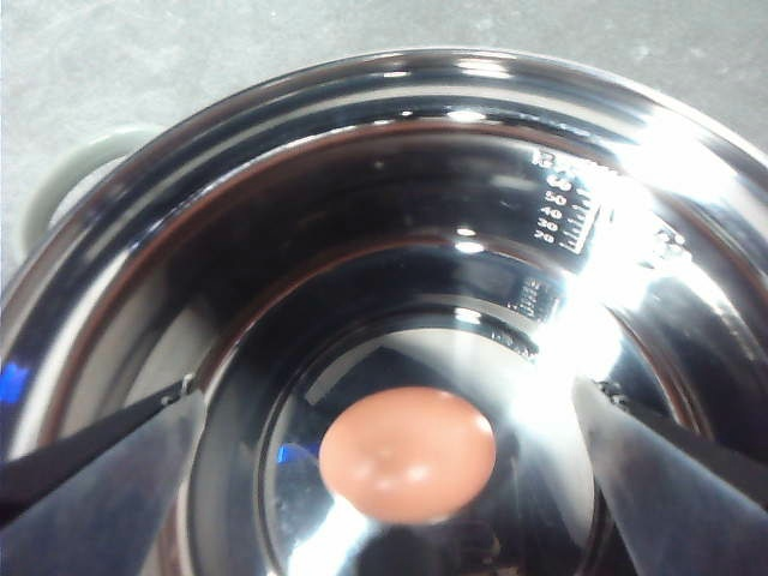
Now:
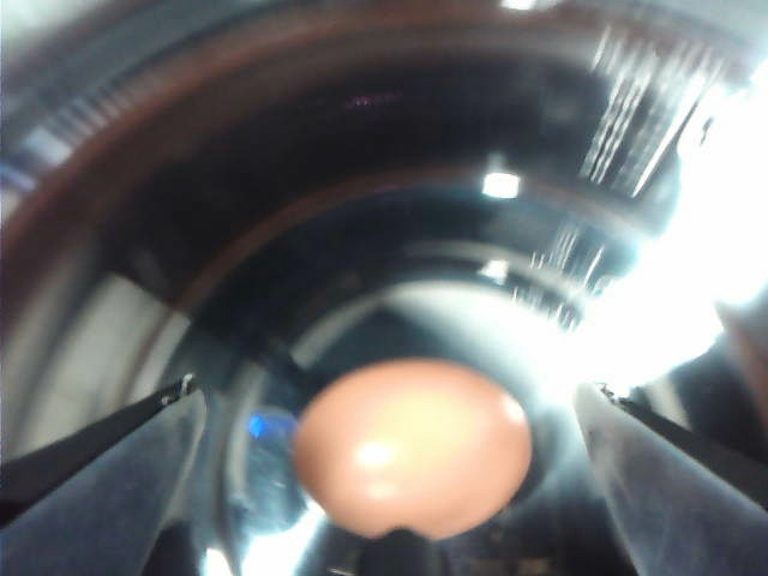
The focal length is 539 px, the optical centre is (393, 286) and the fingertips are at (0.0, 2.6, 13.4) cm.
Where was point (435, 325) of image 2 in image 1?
[425, 359]
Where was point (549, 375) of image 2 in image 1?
[514, 398]
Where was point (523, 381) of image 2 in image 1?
[494, 403]
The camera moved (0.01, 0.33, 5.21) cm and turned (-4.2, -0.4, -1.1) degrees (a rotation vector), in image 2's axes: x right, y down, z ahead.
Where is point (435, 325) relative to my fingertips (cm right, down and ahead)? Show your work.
Match in image 1: (425, 359)
Lens distortion: small
With the camera's turn undone = (425, 359) rotated by (4.2, 0.4, 1.1) degrees = (428, 320)
Parallax in x = 428 - 435 = -7 px, too small to triangulate
Depth by eye ≈ 20.2 cm
Right of the camera = (x - centre x) × depth / focal length = (435 - 393) × 20.2 / 539 = 1.6 cm
Down from the camera = (y - centre y) × depth / focal length = (325 - 286) × 20.2 / 539 = 1.5 cm
From the fingertips = (right, down, depth) - fingertips = (1.6, 1.5, 20.2) - (0.0, 2.6, 13.4) = (1.6, -1.1, 6.8) cm
Between the fingers? no
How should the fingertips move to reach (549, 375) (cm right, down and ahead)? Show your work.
Match in image 1: (514, 398)
Lens distortion: small
With the camera's turn undone = (514, 398) rotated by (4.2, 0.4, 1.1) degrees = (515, 360)
Parallax in x = 515 - 549 = -34 px
Pixels from centre = 515 - 393 = 122 px
Depth = (focal length × move right - pixels from centre × move ahead) / parallax = (539 × 0.01 - 122 × 5.21) / (-34) = (5.39 - 635.62) / (-34) = -630.23 / (-34) = 18.5 cm
Right of the camera = (x - centre x) × depth / focal length = (549 - 393) × 18.5 / 539 = 5.4 cm
Down from the camera = (y - centre y) × depth / focal length = (375 - 286) × 18.5 / 539 = 3.1 cm
From the fingertips = (right, down, depth) - fingertips = (5.4, 3.1, 18.5) - (0.0, 2.6, 13.4) = (5.4, 0.5, 5.1) cm
Between the fingers? no
